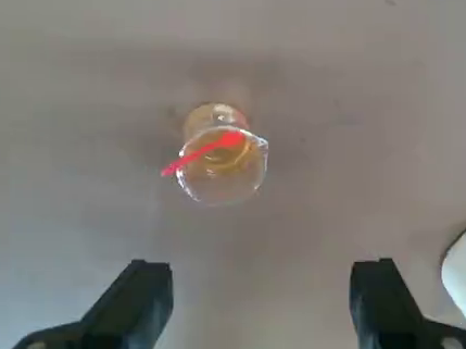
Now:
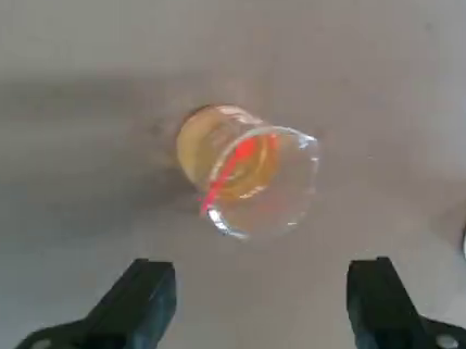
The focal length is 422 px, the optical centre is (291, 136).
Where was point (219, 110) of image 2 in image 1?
[214, 107]
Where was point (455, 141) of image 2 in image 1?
[441, 169]
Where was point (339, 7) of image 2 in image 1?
[331, 39]
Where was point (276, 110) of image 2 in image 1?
[267, 114]
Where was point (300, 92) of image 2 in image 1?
[289, 103]
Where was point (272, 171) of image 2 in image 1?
[245, 160]
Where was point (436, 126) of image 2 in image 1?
[420, 151]
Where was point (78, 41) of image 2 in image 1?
[124, 45]
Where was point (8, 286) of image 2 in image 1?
[60, 201]
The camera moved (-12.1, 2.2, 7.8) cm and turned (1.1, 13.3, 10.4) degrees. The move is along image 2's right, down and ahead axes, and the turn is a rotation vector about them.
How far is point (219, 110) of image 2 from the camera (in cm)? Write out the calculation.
Match in image 1: (214, 107)
Lens distortion: small
With the camera's turn undone = (214, 107) rotated by (-1.1, -13.3, -10.4) degrees = (103, 138)
Shift in x = 103 - 219 = -116 px
Pixels from centre = 103 - 291 = -188 px
Depth = (focal length * move right - pixels from centre * move ahead) / shift = (422 * (-12.1) - (-188) * 7.8) / (-116) = (-5106.2 - (-1466.4)) / (-116) = -3639.8 / (-116) = 31.4 cm
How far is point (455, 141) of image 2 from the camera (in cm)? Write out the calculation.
Match in image 1: (441, 169)
Lens distortion: small
With the camera's turn undone = (441, 169) rotated by (-1.1, -13.3, -10.4) degrees = (342, 158)
Shift in x = 342 - 455 = -113 px
Pixels from centre = 342 - 291 = 51 px
Depth = (focal length * move right - pixels from centre * move ahead) / shift = (422 * (-12.1) - 51 * 7.8) / (-113) = (-5106.2 - 397.8) / (-113) = -5504 / (-113) = 48.7 cm
